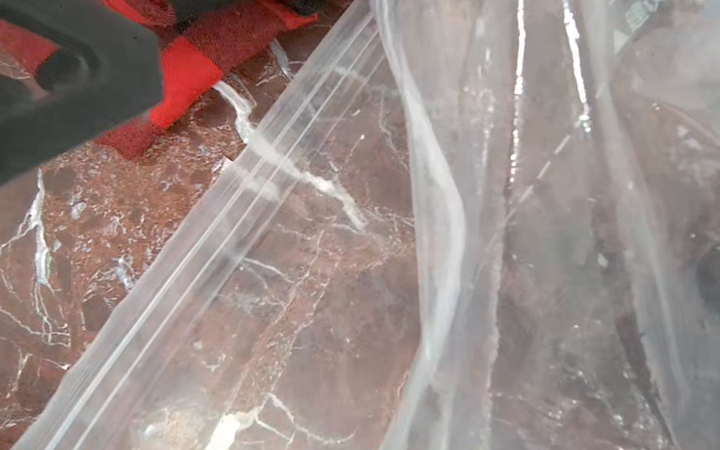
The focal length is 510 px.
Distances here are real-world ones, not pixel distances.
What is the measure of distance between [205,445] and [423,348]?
4.33 inches

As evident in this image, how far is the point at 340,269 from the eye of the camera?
25.1cm

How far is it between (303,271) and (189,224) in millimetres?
63

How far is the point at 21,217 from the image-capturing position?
0.272 meters

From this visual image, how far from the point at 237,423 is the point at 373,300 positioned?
83 millimetres

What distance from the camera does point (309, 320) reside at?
0.820 feet

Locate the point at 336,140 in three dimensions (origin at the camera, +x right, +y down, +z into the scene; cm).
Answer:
(-1.1, -4.1, 25.8)

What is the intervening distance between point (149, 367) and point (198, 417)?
3.3 cm

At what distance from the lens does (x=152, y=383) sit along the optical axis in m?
0.255

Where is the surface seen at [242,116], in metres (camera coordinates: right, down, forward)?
(-0.060, -0.054, 0.265)

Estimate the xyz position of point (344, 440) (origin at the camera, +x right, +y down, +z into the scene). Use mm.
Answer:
(-6, 91, 242)

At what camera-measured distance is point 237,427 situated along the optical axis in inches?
9.75

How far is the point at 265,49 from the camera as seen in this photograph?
268 mm

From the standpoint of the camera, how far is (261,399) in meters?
0.248

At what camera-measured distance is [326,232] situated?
25.4 centimetres

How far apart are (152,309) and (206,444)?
6.5 cm

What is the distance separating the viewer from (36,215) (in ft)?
0.888

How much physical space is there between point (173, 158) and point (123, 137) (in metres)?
0.026
